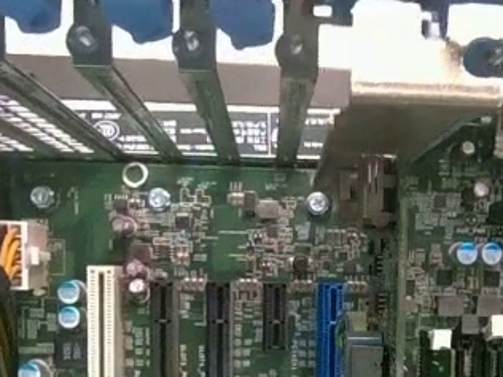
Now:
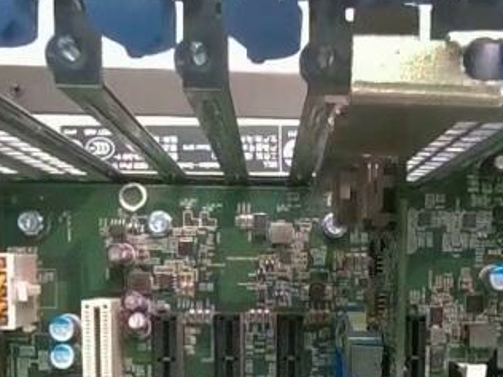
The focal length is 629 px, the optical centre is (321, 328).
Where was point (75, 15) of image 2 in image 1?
[91, 8]
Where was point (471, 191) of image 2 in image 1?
[442, 174]
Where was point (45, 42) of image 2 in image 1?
[66, 30]
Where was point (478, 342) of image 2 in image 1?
[446, 312]
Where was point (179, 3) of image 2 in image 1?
[176, 0]
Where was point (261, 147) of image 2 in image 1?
[252, 131]
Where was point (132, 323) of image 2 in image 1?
[133, 288]
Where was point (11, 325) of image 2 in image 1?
[25, 286]
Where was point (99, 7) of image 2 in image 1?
[111, 1]
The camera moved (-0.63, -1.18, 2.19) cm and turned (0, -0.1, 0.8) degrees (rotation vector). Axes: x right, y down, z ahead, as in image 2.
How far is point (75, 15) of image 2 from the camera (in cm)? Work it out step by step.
Same point in image 1: (91, 8)
Lens distortion: too large to triangulate
Estimated depth ≈ 9.7 cm
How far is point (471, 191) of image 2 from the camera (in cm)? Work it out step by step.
Same point in image 1: (442, 174)
Lens distortion: small
With the camera's turn undone = (442, 174) rotated by (0, 0.1, -0.8) degrees = (441, 172)
Shift in x = 441 - 471 = -30 px
Pixels from centre = 441 - 321 = 120 px
Depth = (focal length · move right - pixels from centre · move ahead) / shift = (629 · (-0.63) - 120 · 2.19) / (-30) = (-396.27 - 262.8) / (-30) = -659.07 / (-30) = 22.0 cm
